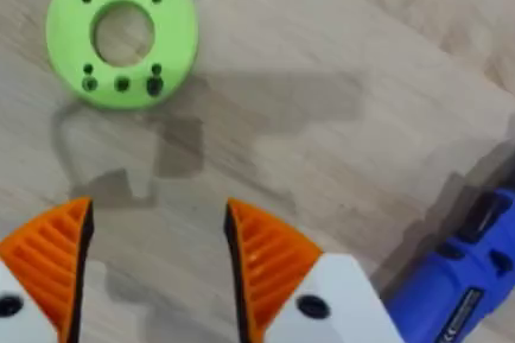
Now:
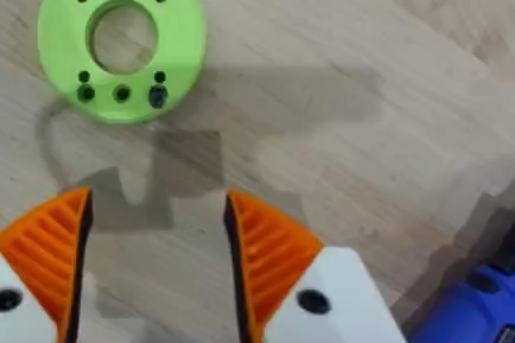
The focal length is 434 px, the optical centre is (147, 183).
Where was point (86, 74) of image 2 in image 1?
[89, 66]
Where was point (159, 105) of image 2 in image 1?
[155, 93]
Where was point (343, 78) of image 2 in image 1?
[323, 69]
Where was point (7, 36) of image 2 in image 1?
[18, 32]
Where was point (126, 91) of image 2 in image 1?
[126, 82]
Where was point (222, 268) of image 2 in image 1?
[214, 243]
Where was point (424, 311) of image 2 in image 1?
[399, 279]
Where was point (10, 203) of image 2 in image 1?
[20, 185]
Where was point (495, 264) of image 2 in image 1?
[461, 234]
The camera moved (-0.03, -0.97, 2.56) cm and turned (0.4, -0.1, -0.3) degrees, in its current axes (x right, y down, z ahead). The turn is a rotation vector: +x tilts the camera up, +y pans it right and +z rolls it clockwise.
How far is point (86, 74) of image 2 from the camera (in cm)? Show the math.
Same point in image 1: (89, 66)
Lens distortion: small
Corrected for the turn = (89, 66) rotated by (-0.4, 0.1, 0.3) degrees = (90, 69)
Shift in y = 69 − 74 = -5 px, too small to triangulate
Depth ≈ 23.2 cm
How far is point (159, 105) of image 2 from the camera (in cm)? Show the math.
Same point in image 1: (155, 93)
Lens distortion: small
Corrected for the turn = (155, 93) rotated by (-0.4, 0.1, 0.3) degrees = (156, 96)
Shift in y = 96 − 105 = -9 px, too small to triangulate
Depth ≈ 22.8 cm
